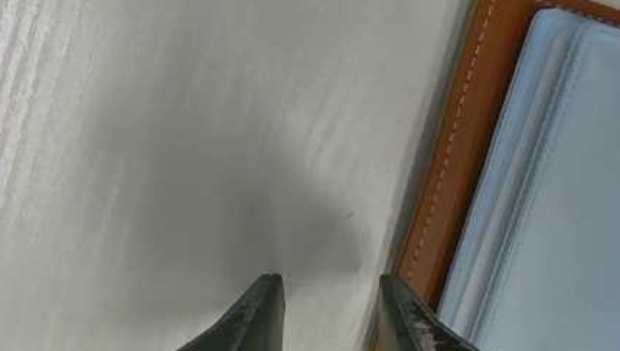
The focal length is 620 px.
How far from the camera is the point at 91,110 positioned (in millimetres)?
128

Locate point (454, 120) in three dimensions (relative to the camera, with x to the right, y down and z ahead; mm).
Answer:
(34, -13, 147)

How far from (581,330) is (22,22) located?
6.01 inches

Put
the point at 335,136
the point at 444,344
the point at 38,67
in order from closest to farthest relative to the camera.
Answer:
1. the point at 444,344
2. the point at 38,67
3. the point at 335,136

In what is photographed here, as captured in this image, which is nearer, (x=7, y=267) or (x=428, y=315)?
(x=428, y=315)

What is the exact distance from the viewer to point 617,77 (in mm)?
146

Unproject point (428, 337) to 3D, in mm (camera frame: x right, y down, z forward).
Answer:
(19, 26, 99)

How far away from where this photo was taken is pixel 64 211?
0.431 ft

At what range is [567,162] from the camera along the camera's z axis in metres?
0.150

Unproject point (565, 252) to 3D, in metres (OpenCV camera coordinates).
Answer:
(0.066, 0.020, 0.157)

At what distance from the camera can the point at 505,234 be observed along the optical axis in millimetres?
153

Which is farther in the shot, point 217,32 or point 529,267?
point 529,267

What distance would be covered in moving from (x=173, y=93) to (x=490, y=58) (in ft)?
0.237

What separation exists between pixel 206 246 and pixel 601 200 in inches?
3.90

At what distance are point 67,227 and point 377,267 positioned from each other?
0.073 metres

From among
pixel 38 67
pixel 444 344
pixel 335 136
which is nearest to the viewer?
pixel 444 344

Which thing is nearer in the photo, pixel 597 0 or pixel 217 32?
pixel 217 32

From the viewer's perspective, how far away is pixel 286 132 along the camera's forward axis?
14.0cm

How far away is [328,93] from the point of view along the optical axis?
0.458 feet

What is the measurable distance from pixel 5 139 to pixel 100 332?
0.047 m

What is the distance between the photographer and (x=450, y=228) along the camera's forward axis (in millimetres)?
155

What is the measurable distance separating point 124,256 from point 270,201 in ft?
0.112

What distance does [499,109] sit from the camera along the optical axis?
149 mm
